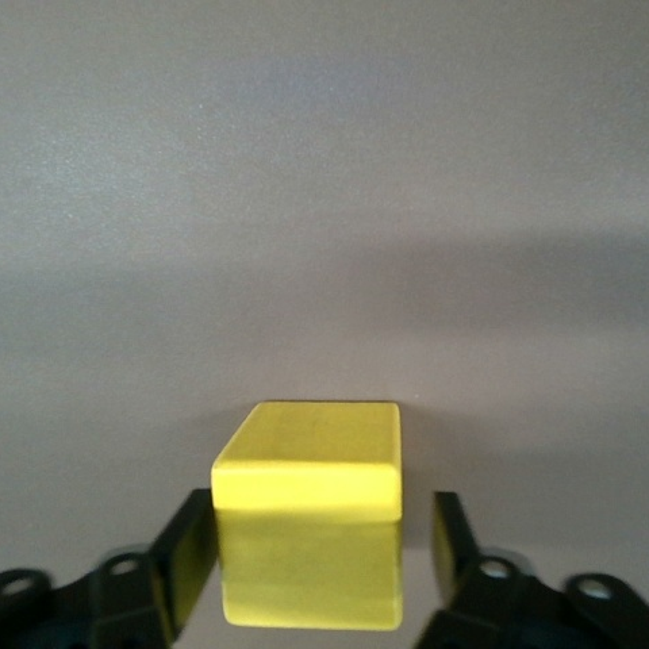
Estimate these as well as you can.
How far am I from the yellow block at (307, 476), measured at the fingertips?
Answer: About 38 mm.
